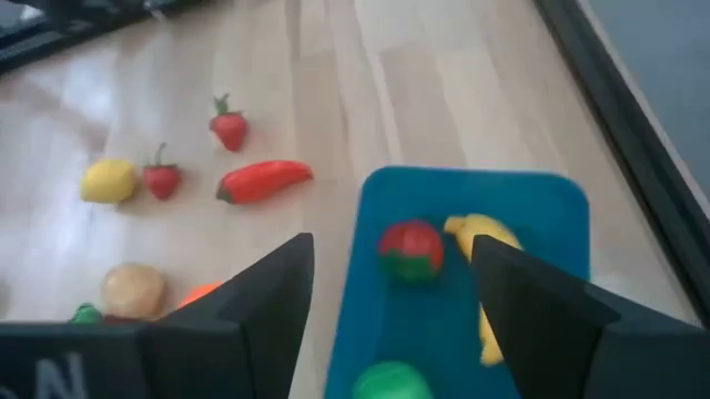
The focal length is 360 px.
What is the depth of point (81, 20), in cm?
48.9
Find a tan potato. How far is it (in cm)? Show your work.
Position in the image: (134, 283)
Endpoints: (103, 285), (161, 296)
Apparent size = √((161 − 103)² + (296 − 285)²) = 59 px
Actual size ≈ 5.1 cm
Depth = focal length × actual size / apparent size = 360 × 5.1 / 59 = 31.1 cm
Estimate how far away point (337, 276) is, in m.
0.284
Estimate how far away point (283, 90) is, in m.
0.372
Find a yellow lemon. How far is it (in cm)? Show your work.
Position in the image: (109, 181)
Endpoints: (109, 160), (109, 203)
Apparent size = 203 − 160 = 43 px
Actual size ≈ 4.3 cm
Depth = focal length × actual size / apparent size = 360 × 4.3 / 43 = 36.0 cm
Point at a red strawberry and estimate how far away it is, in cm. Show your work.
Position in the image: (227, 123)
Endpoints: (215, 132), (241, 112)
Apparent size = √((241 − 215)² + (132 − 112)²) = 33 px
Actual size ≈ 3.2 cm
Depth = focal length × actual size / apparent size = 360 × 3.2 / 33 = 34.9 cm
